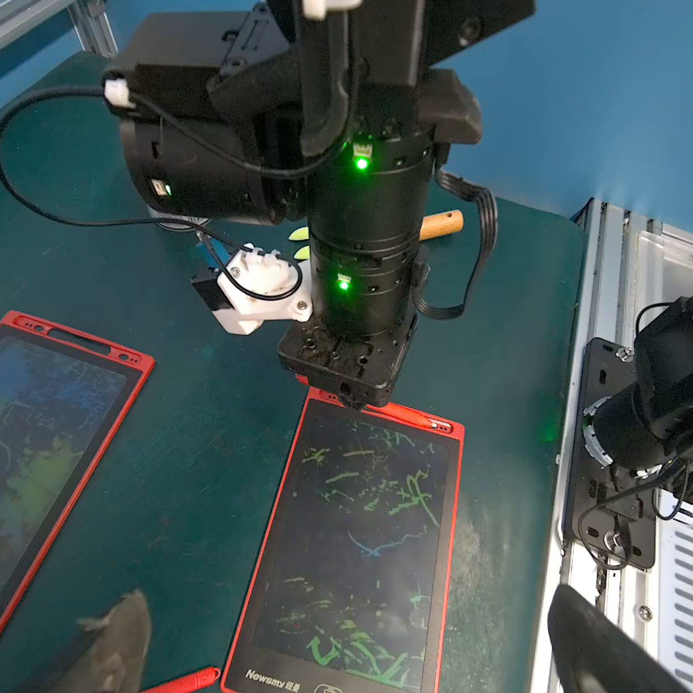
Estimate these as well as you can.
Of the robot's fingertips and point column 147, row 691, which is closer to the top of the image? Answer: The robot's fingertips.
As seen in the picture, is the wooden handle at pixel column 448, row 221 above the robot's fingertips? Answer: Yes.
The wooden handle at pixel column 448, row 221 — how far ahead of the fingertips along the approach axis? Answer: About 39.8 centimetres.
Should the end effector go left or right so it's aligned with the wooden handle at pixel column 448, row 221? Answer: Right.
